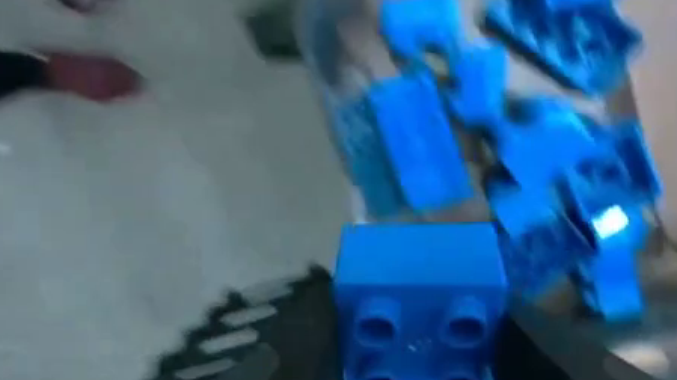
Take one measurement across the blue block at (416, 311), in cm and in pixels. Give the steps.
Physical span ≈ 3.0 cm
Edges: (338, 311), (505, 311)
Span in the image = 505 - 338 = 167 px
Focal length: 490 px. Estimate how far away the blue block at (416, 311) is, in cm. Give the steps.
Depth = focal length * physical span / span in the image = 490 * 3.0 / 167 = 8.8 cm
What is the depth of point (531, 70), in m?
0.231
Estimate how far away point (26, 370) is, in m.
1.366
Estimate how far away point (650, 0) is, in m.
0.222
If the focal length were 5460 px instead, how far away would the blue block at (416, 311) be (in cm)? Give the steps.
Depth = focal length * physical span / span in the image = 5460 * 3.0 / 167 = 98.1 cm
